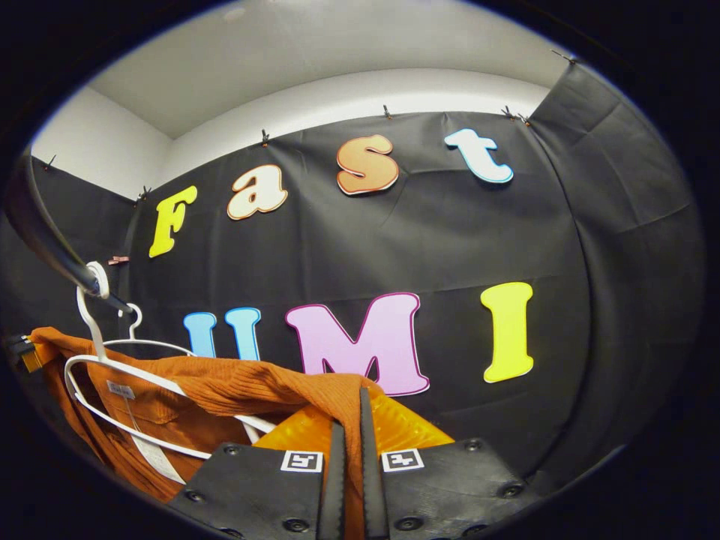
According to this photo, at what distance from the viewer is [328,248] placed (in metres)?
0.62

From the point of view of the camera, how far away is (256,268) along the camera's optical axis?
2.083 ft

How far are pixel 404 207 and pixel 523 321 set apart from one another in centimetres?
46.7

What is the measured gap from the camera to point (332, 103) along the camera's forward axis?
45.52 inches

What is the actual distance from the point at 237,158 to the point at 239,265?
1.708 ft

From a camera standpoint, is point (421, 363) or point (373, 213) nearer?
point (421, 363)

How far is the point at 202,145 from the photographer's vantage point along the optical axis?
49.77 inches

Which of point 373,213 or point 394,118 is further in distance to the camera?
point 394,118

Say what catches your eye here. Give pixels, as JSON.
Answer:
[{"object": "rail", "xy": [48, 233]}, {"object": "hanger", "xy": [125, 368]}, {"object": "garment", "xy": [227, 390]}]

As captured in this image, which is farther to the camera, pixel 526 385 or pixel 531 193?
pixel 531 193

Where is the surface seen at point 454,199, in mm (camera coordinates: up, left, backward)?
(224, -263, -605)

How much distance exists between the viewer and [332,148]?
0.70m

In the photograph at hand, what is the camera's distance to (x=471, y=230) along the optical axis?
578 millimetres

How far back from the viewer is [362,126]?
2.365 feet

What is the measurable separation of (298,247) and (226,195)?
0.39 metres

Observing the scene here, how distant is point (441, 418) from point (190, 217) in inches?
42.57

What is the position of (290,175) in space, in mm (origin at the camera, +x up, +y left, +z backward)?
(352, 222, -700)

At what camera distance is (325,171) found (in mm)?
686
